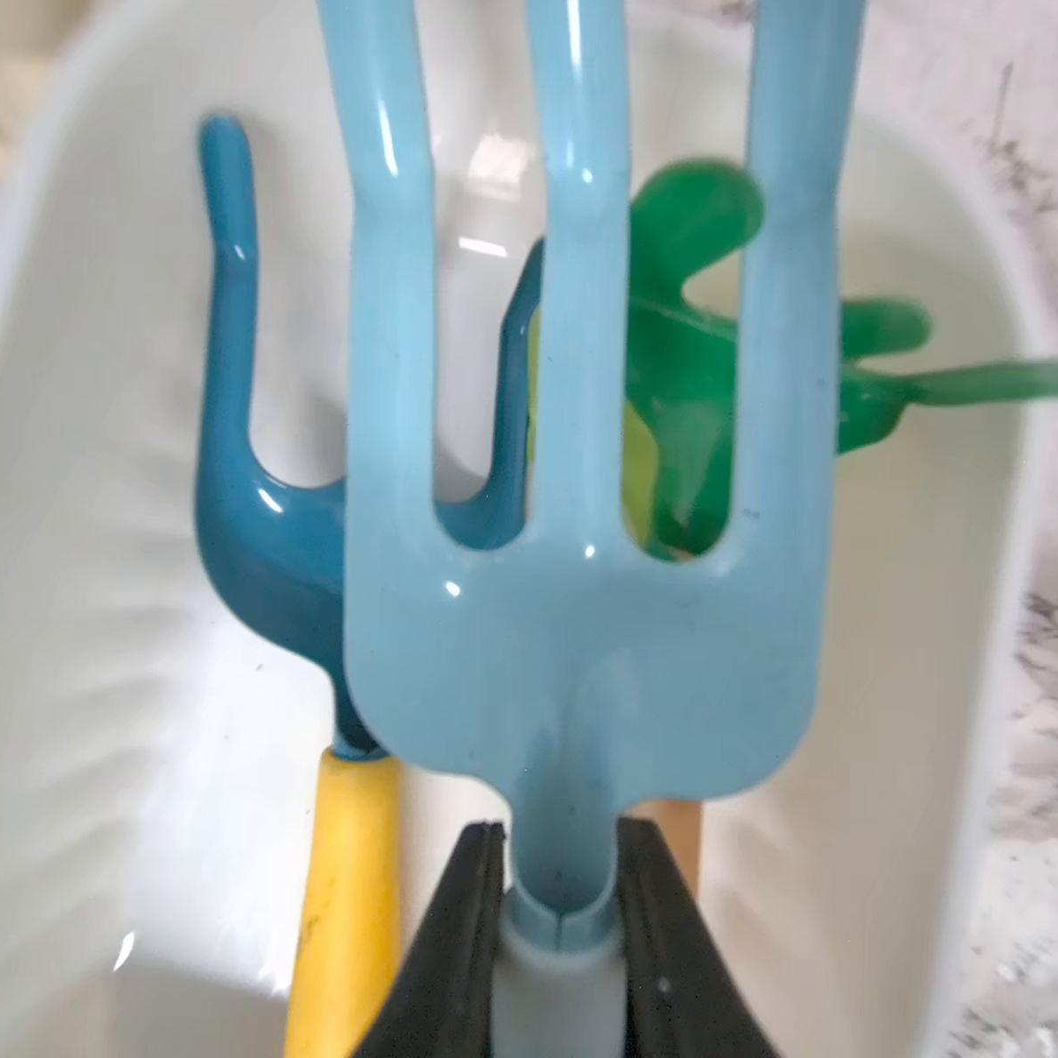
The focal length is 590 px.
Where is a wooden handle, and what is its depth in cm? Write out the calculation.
Position in the image: (348, 931)
Edges: (304, 903), (398, 915)
Apparent span = sqrt((398 - 304)^2 + (915 - 903)^2) = 95 px
Physical span: about 1.8 cm
Distance from the camera = focal length * physical span / apparent span = 590 * 1.8 / 95 = 11.2 cm
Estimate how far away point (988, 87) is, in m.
0.173
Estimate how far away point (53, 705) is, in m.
0.112
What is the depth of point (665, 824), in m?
0.132
